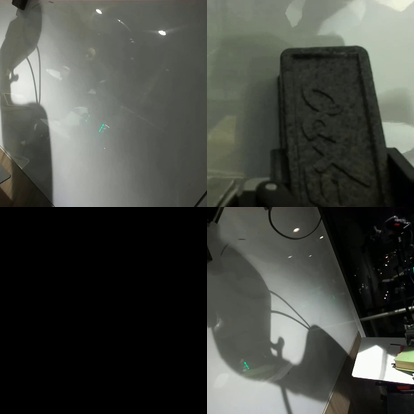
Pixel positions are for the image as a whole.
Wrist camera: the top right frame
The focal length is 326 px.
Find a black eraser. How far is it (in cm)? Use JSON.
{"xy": [328, 108], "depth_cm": 15.5}
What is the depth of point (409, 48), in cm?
19.9
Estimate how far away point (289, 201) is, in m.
0.11
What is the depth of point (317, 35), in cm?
19.8
